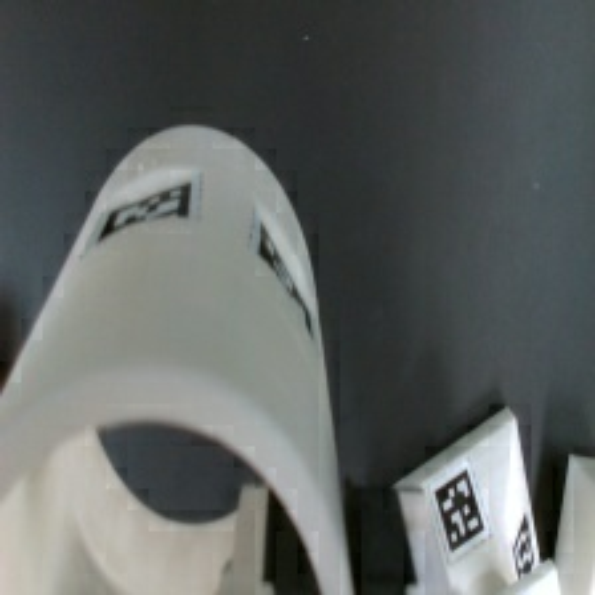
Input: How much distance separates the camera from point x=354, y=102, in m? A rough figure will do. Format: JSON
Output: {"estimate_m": 0.23}
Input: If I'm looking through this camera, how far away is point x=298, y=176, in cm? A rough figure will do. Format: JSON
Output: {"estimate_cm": 23}
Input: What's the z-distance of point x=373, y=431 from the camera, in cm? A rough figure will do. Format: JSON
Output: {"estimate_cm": 25}
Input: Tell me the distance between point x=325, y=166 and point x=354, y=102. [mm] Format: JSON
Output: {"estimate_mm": 25}
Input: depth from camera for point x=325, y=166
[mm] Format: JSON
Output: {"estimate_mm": 230}
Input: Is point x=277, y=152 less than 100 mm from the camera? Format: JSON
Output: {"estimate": false}
